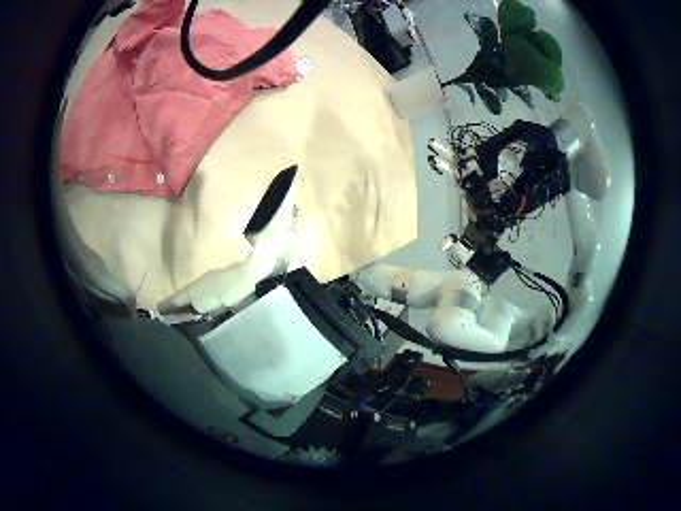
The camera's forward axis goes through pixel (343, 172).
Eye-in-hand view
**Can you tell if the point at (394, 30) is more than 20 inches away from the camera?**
yes

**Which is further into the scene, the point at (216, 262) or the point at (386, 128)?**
the point at (386, 128)

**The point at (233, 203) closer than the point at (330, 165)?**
yes

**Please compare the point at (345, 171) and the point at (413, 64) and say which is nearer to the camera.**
the point at (345, 171)

